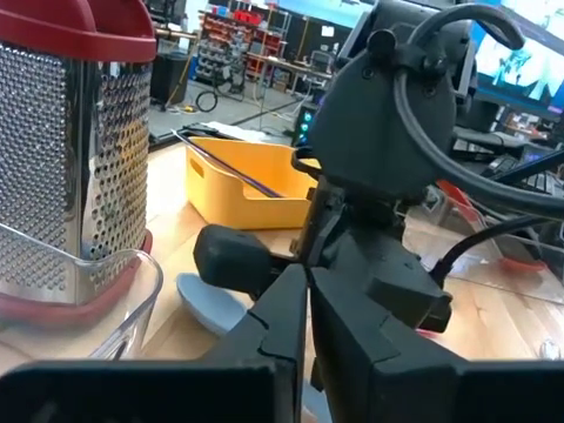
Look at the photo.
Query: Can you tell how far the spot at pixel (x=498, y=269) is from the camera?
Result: 55.8 cm
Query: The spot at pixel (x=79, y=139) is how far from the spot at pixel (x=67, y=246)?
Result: 7.6 cm
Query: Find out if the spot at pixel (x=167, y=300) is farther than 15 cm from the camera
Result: yes
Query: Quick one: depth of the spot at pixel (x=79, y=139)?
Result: 24.1 cm
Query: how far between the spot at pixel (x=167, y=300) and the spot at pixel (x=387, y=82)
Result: 26.7 cm
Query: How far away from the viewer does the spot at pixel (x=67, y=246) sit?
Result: 26.1 cm
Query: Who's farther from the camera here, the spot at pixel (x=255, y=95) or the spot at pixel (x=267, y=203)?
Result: the spot at pixel (x=255, y=95)
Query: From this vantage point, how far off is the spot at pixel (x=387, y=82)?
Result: 15.7 cm
